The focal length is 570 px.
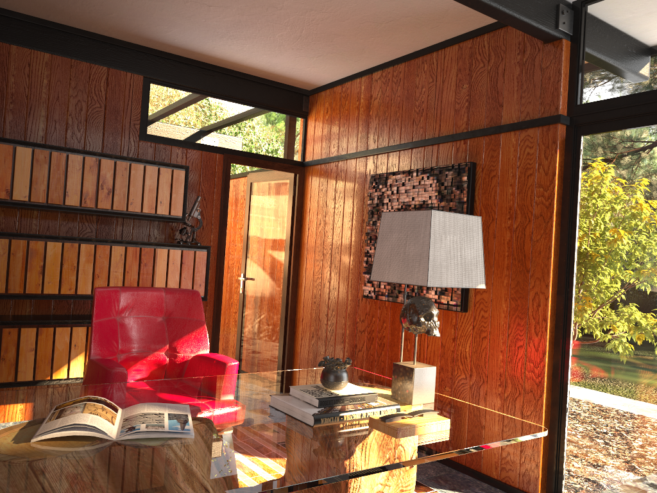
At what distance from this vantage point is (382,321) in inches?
153

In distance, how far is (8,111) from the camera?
3548 mm

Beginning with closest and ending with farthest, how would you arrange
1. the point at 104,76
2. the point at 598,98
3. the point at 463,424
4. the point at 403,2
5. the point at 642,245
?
the point at 463,424 < the point at 642,245 < the point at 598,98 < the point at 403,2 < the point at 104,76

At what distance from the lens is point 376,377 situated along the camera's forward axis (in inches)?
103

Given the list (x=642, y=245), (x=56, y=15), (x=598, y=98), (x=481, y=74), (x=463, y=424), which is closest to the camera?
(x=463, y=424)

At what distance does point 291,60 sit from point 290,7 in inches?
34.7

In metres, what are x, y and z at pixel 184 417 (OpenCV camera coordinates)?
(-0.44, 0.53, 1.75)

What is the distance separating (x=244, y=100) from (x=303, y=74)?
0.51m

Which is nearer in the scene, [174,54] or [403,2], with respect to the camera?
[403,2]

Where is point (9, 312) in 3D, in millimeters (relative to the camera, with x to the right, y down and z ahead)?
(-2002, 416, 3569)

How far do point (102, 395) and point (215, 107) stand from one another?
285 centimetres

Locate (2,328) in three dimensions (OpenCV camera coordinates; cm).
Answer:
(-188, 47, 328)

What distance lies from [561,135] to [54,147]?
2897 millimetres

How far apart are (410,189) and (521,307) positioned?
1.08 metres

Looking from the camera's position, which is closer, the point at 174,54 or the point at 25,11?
the point at 25,11

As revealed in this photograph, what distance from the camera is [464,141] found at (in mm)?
3406

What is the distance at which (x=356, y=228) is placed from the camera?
165 inches

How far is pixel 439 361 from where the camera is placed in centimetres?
346

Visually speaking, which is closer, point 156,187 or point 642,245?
point 642,245

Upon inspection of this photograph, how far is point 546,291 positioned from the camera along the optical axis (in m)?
2.90

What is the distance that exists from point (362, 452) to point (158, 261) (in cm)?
257

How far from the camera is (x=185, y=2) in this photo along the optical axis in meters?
3.25

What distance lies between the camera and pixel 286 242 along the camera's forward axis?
16.0ft
